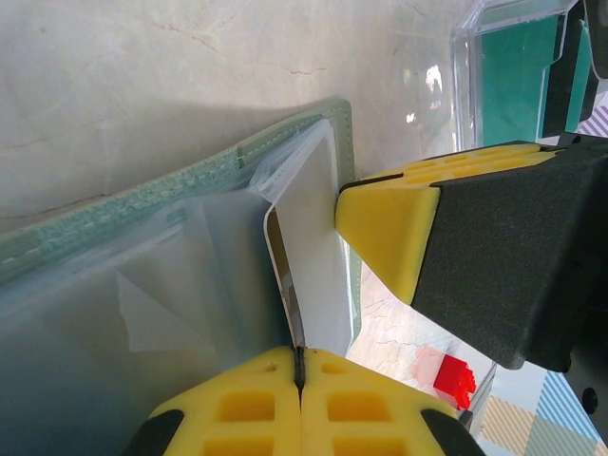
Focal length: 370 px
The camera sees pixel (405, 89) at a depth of 0.160m.
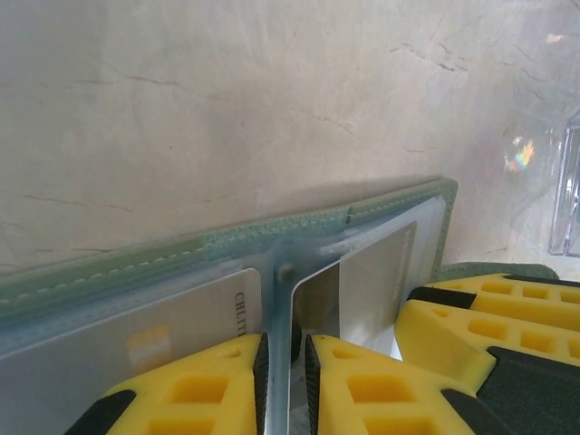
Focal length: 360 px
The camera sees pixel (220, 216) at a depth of 0.083m.
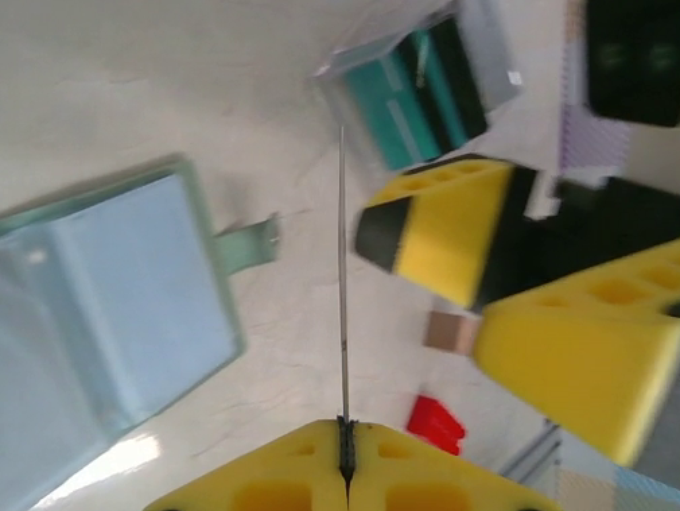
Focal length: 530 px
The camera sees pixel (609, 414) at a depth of 0.106m.
